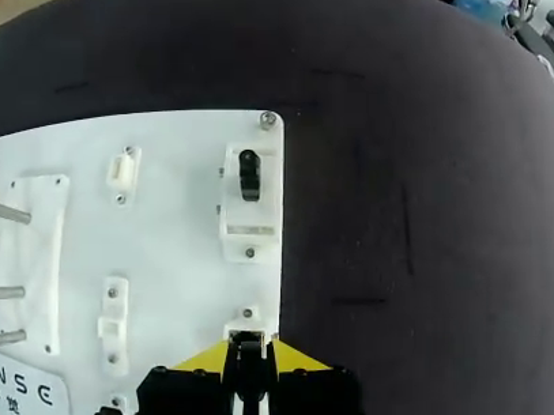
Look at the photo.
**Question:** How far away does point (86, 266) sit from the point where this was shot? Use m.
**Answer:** Around 0.143 m.

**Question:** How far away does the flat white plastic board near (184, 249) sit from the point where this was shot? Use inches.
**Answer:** Around 5.9 in.

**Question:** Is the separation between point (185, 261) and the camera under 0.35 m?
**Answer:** Yes.

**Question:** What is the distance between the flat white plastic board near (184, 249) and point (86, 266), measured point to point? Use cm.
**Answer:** Around 6.5 cm.

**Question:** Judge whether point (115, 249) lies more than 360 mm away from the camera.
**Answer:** No.

